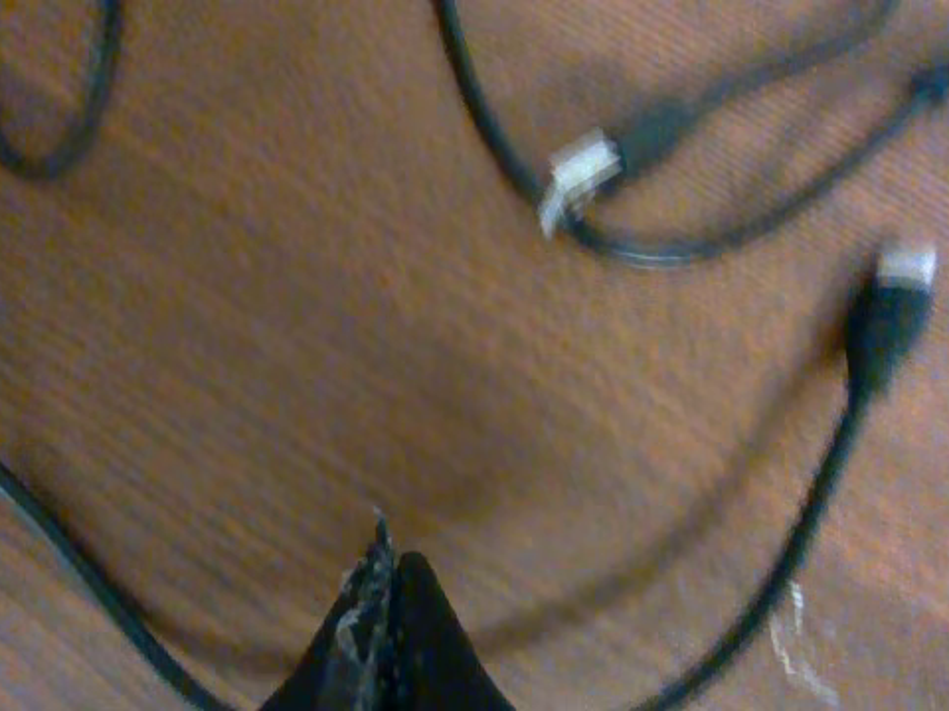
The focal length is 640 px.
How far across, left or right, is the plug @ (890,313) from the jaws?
right by 8.6 centimetres
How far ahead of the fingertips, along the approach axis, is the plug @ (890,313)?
about 3.3 centimetres
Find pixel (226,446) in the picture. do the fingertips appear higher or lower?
lower
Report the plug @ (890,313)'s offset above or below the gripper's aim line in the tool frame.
up by 3.0 centimetres
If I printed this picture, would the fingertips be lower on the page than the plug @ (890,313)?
yes
